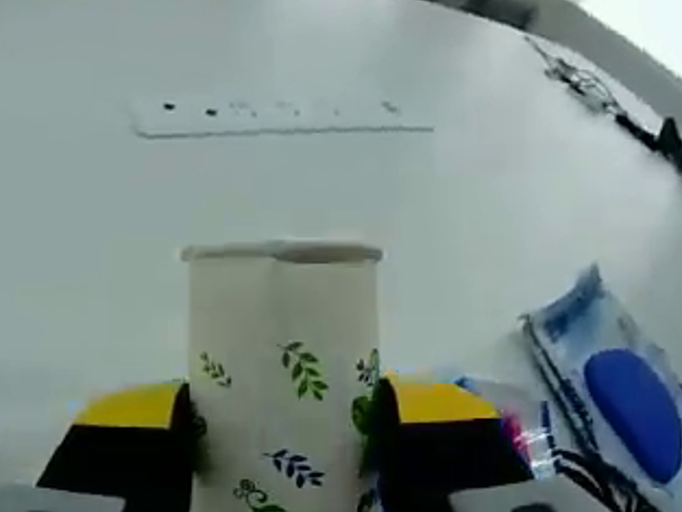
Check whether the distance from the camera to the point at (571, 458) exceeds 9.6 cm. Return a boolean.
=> True
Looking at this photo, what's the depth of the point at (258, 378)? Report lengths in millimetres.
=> ~89 mm
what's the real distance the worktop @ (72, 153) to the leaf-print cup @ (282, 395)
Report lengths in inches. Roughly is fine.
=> ~10 in
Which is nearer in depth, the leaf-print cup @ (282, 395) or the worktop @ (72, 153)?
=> The leaf-print cup
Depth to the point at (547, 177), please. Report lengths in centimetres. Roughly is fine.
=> ~48 cm
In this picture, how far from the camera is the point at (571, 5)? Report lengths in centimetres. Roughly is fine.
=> ~203 cm
